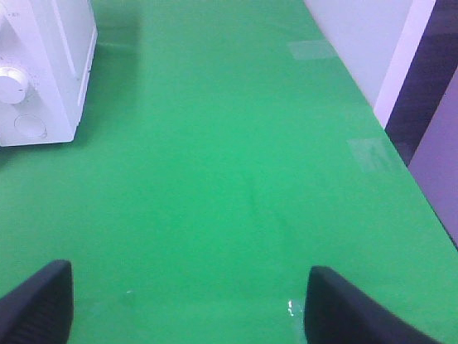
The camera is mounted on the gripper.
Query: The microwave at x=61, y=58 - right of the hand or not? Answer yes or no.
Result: no
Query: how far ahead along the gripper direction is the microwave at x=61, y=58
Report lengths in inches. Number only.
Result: 15.7
